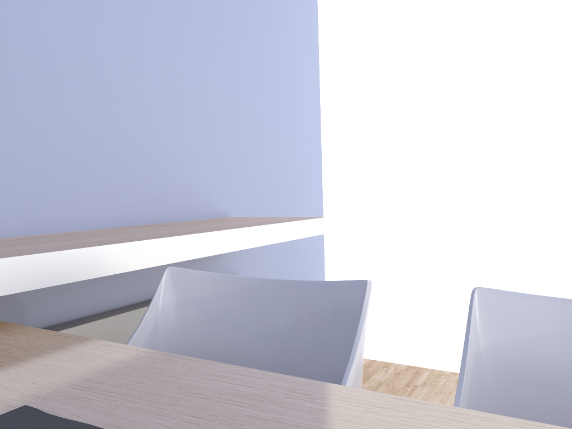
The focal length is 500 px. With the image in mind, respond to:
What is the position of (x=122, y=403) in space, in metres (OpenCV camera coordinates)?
(-0.17, 0.20, 0.52)

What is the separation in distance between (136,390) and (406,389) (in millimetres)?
2015

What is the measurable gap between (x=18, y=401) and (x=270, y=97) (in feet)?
6.57

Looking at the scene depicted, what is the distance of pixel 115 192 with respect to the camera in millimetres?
1582

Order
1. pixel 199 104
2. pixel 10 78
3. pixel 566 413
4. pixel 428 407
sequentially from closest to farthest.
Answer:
pixel 428 407 < pixel 566 413 < pixel 10 78 < pixel 199 104

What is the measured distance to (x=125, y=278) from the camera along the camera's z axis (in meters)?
1.61

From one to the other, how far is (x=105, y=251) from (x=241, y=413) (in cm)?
61

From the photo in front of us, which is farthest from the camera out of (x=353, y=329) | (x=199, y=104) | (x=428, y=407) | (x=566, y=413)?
(x=199, y=104)

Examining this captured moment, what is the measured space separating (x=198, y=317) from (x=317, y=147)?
6.33ft

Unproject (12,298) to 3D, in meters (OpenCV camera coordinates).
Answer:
(-0.71, 0.22, 1.29)

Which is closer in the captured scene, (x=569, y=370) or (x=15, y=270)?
(x=569, y=370)

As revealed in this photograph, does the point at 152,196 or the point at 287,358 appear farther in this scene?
the point at 152,196

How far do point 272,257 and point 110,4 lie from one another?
1287mm

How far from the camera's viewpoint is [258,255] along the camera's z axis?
228 cm

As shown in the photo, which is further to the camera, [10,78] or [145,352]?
[10,78]

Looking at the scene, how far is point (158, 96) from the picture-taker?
175cm

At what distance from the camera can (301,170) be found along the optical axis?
8.63ft

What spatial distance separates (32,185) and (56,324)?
1.31 feet

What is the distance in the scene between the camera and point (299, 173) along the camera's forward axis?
8.55ft

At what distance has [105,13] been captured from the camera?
5.09ft

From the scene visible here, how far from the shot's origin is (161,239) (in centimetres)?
112

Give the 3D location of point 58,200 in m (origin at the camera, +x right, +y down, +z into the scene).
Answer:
(-0.65, -0.04, 1.41)

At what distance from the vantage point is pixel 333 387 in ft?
1.78
